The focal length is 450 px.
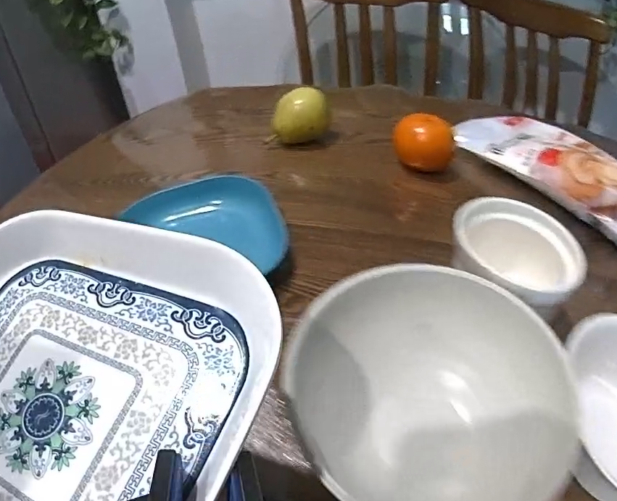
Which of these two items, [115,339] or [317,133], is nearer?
[115,339]

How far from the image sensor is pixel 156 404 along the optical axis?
0.413 feet

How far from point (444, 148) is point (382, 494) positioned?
1.007 ft

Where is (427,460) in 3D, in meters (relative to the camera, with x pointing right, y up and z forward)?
(0.066, -0.102, 0.206)

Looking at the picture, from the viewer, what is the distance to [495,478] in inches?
7.20

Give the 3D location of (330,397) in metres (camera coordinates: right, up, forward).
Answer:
(0.012, -0.069, 0.207)

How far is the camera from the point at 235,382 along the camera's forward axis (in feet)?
0.427

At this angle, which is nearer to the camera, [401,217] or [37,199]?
[401,217]

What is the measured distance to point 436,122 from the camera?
0.403m

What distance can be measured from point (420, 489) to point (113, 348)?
162 mm

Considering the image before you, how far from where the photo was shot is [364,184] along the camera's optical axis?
1.337 ft

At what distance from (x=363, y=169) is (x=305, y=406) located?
0.291 meters

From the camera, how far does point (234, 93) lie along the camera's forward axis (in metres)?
0.608

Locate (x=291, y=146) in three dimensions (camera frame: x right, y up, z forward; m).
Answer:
(-0.014, 0.111, 0.469)

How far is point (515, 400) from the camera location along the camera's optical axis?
0.206m

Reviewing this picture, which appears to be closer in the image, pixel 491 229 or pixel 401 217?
pixel 491 229

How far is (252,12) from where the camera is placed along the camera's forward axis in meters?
1.278

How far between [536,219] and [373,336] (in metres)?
0.144

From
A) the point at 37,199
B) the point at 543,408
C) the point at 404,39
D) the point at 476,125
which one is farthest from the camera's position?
the point at 404,39

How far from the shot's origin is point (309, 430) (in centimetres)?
17.2

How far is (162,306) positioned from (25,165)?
1.162m

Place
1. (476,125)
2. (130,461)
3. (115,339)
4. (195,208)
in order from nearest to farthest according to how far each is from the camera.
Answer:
(130,461) < (115,339) < (195,208) < (476,125)

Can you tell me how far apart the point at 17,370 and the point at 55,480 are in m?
0.046
